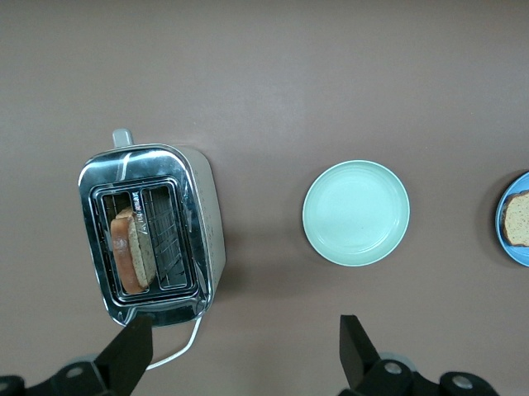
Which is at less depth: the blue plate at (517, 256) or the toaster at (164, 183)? the toaster
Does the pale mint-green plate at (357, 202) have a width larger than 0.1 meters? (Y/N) Y
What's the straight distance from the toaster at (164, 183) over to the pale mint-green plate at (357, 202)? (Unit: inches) 14.0 inches
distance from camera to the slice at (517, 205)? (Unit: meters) 0.594 meters
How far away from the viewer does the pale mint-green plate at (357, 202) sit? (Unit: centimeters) 59.8 centimeters
